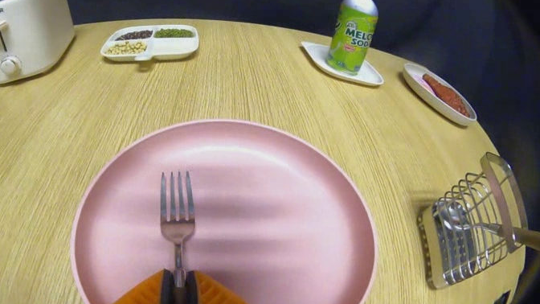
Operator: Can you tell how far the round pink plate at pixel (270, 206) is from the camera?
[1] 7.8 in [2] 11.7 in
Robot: 1
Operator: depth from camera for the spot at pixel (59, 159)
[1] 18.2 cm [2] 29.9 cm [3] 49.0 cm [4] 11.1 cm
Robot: 1
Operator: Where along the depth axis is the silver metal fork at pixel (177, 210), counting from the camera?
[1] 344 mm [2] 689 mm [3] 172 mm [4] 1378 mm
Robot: 3
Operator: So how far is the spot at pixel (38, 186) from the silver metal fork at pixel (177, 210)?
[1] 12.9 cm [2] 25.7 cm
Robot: 1
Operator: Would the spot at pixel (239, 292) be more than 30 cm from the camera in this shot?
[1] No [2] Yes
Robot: 1
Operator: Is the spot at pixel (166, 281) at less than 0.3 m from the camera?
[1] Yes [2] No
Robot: 1
